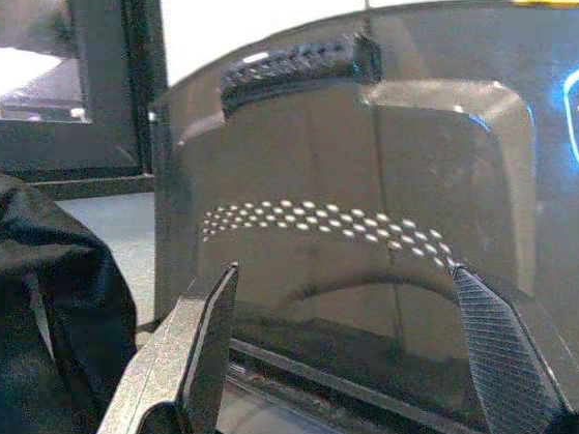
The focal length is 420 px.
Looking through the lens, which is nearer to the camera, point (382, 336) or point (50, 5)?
point (382, 336)

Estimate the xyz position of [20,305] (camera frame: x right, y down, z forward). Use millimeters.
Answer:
(-190, 62, 299)

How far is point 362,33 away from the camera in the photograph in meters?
0.28

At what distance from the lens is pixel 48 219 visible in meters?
0.28

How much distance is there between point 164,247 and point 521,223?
36.6 centimetres

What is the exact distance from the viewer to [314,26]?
11.84 inches

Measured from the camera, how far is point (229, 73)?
36.3cm

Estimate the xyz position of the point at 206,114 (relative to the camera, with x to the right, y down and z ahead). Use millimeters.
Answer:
(-78, -97, 398)

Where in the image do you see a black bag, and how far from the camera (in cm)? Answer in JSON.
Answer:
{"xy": [34, 309], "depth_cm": 30.7}

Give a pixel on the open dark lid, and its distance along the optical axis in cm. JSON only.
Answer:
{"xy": [386, 184], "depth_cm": 28.1}

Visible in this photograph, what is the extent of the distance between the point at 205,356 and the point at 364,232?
0.774 feet

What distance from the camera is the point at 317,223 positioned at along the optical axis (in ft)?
1.09

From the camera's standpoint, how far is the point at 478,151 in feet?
0.79

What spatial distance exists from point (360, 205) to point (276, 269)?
112mm

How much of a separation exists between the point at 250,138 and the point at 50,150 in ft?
1.21

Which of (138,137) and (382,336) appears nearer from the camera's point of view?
(382,336)

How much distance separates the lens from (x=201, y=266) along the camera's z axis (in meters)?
0.44

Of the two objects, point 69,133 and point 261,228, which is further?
point 69,133

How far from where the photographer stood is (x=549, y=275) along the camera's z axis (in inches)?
8.78
